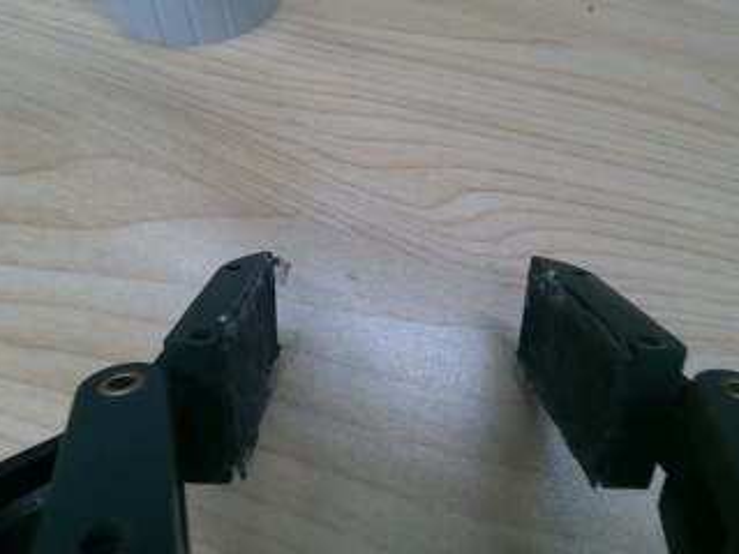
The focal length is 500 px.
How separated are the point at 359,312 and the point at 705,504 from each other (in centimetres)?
7.0

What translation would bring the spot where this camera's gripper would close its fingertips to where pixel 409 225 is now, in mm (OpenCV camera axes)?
(4, -21, 13)

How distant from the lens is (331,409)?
10.2cm

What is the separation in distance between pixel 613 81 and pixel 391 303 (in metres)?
0.10

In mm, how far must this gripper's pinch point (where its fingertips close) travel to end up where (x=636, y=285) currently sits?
57

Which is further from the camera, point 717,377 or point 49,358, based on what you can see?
point 49,358

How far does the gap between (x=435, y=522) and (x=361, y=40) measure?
139mm

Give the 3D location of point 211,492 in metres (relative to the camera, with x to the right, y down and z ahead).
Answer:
(-0.030, 0.041, 0.093)

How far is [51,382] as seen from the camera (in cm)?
10.3

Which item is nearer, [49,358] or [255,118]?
[49,358]

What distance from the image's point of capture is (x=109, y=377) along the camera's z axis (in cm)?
6.6

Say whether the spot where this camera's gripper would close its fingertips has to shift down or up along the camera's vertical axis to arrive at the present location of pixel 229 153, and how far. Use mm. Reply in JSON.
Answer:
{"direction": "up", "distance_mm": 42}

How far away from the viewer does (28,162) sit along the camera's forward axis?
5.17 inches

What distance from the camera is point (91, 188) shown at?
0.419ft

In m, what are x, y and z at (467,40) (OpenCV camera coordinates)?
(0.031, -0.076, 0.161)

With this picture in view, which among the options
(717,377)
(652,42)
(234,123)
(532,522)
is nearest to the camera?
(717,377)

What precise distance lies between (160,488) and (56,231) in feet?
0.32

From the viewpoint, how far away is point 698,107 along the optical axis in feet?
0.49

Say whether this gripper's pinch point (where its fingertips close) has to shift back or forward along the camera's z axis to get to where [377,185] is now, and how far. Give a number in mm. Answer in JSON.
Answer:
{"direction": "forward", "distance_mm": 18}

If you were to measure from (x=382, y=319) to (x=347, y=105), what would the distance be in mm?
69

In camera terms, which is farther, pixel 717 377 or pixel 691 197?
pixel 691 197

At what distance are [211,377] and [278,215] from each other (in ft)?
0.21

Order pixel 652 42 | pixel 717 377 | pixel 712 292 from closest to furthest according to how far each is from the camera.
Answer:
pixel 717 377 < pixel 712 292 < pixel 652 42

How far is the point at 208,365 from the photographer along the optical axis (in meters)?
0.07

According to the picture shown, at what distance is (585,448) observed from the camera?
0.255 feet

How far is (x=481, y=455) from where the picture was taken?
9.9cm

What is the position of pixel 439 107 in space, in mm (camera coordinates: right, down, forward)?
(20, -49, 146)
